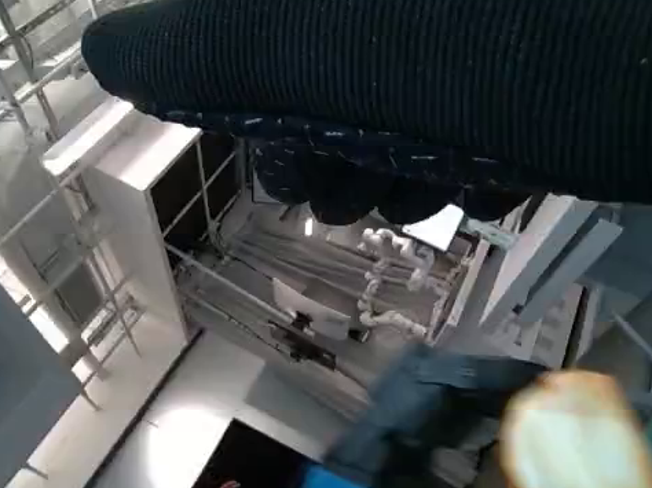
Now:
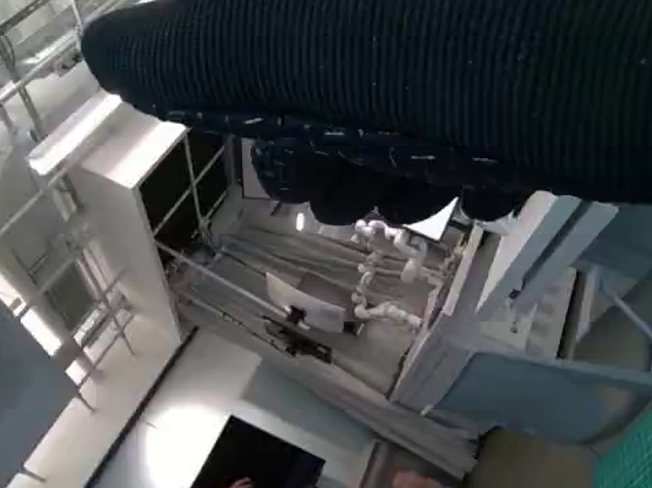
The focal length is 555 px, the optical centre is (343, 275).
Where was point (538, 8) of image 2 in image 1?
on the gripper
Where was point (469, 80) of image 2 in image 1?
on the gripper
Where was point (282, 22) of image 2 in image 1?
moved
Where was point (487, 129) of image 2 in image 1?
on the gripper
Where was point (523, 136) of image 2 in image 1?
on the gripper
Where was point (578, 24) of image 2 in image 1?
on the gripper
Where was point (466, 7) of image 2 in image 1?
on the gripper
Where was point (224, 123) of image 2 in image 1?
on the gripper
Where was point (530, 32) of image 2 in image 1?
on the gripper
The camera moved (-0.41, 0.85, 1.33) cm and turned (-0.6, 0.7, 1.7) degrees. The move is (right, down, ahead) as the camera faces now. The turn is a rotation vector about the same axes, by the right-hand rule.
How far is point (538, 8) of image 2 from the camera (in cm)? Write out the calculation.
Same point in image 1: it moves with the camera, so can't triangulate
Depth by eye ≈ 6.3 cm
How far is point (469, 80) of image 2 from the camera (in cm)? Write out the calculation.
Same point in image 1: it moves with the camera, so can't triangulate
Depth by eye ≈ 6.8 cm
